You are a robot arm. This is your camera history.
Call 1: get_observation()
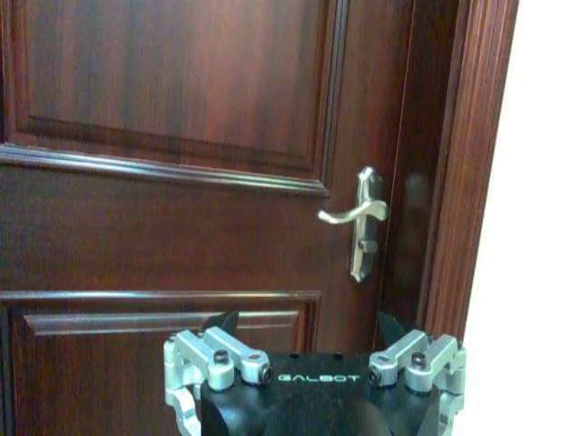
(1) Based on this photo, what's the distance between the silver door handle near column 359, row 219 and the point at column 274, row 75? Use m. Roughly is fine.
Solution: 0.22 metres
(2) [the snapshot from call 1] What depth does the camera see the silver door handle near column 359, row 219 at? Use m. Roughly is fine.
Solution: 0.49 metres
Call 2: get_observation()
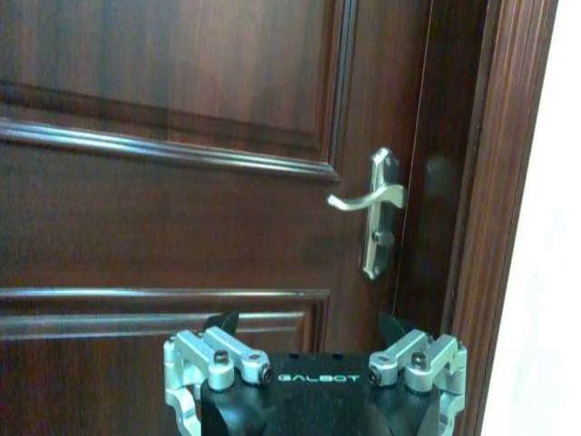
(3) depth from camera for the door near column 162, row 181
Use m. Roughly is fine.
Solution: 0.35 metres
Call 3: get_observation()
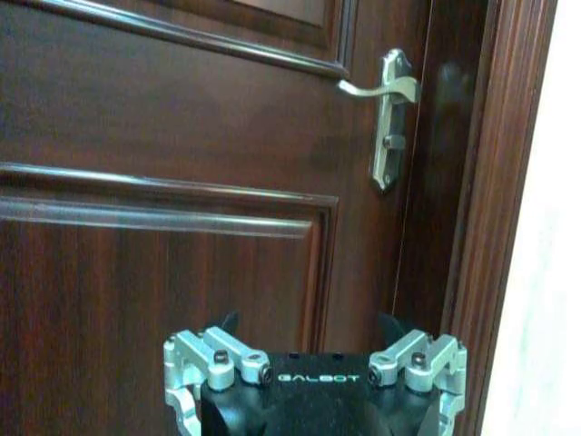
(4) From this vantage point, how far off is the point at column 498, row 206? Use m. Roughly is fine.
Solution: 0.36 metres
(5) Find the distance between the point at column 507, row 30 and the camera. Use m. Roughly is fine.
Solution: 0.34 metres
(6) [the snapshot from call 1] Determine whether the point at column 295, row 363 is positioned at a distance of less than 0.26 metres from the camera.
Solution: yes
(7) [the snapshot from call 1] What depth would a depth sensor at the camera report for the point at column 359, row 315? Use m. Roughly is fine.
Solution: 0.53 metres
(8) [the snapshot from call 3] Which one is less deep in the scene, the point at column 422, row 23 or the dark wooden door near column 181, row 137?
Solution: the dark wooden door near column 181, row 137
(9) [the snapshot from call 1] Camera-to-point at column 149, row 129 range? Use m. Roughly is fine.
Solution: 0.39 metres
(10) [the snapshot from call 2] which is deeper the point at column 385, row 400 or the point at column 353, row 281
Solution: the point at column 353, row 281
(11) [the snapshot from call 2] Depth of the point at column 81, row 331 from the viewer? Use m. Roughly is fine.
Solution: 0.35 metres
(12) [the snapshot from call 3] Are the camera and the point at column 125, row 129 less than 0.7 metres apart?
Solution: yes
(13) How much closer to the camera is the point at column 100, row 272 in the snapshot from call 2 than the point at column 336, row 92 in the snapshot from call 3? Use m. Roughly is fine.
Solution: 0.05 metres
